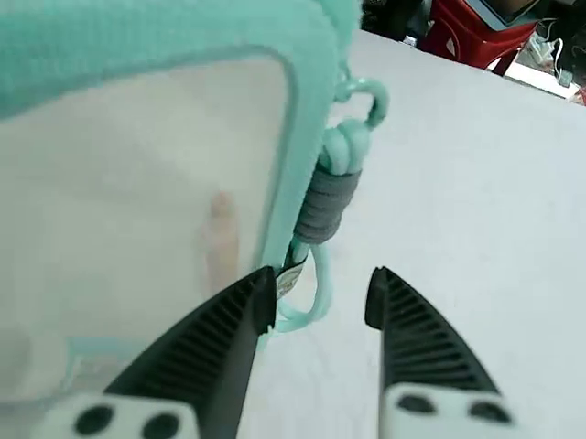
In this image, the depth of pixel [272, 361] is roughly 25.7 cm.
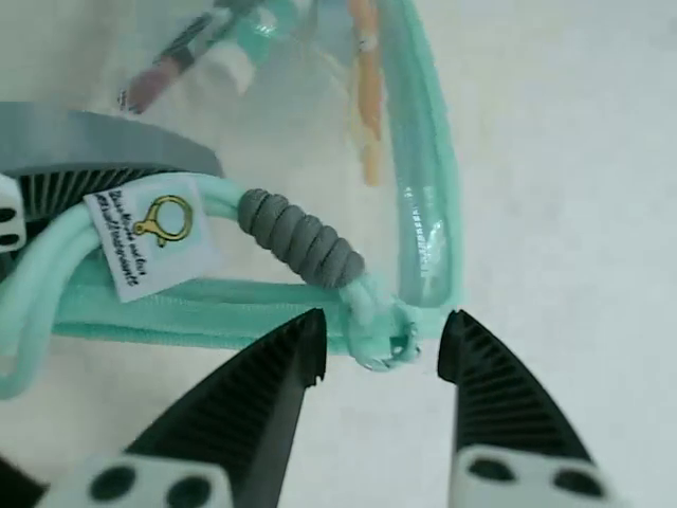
In this image, the depth of pixel [346, 217] is roughly 27.2 cm.
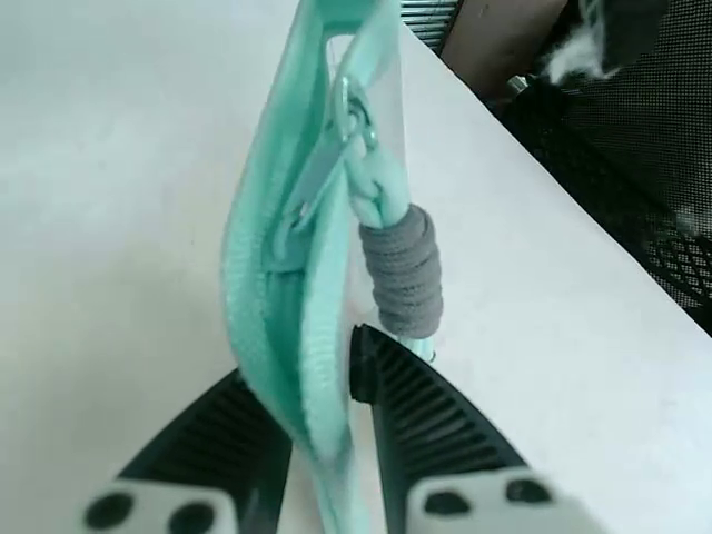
In this image, the depth of pixel [247, 498] is roughly 8.2 cm.
